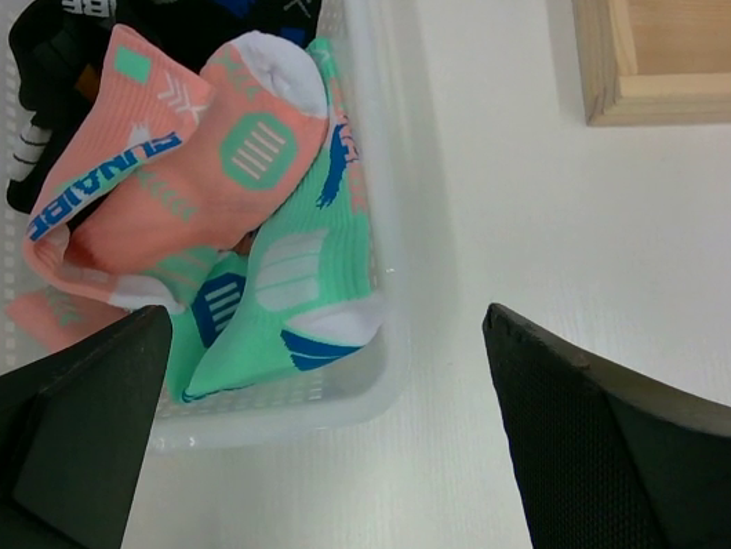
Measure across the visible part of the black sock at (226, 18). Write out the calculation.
Real size: about 12.3 cm
Edge pixels: (116, 9), (316, 27)
Size in pixels = sqrt((316 - 116)^2 + (27 - 9)^2) = 201 px
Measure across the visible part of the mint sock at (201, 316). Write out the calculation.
Real size: about 9.1 cm
Edge pixels: (166, 384), (234, 254)
Size in pixels = sqrt((234 - 166)^2 + (384 - 254)^2) = 147 px
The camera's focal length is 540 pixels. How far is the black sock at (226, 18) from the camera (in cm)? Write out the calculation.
Depth = focal length * real size / size in pixels = 540 * 12.3 / 201 = 33.0 cm
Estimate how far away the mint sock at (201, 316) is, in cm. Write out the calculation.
Depth = focal length * real size / size in pixels = 540 * 9.1 / 147 = 33.4 cm
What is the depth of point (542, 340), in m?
0.112
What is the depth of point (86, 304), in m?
0.332
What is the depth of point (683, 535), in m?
0.065
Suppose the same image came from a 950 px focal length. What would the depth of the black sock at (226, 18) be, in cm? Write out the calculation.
Depth = focal length * real size / size in pixels = 950 * 12.3 / 201 = 58.1 cm
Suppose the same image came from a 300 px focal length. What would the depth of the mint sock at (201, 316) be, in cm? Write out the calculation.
Depth = focal length * real size / size in pixels = 300 * 9.1 / 147 = 18.6 cm
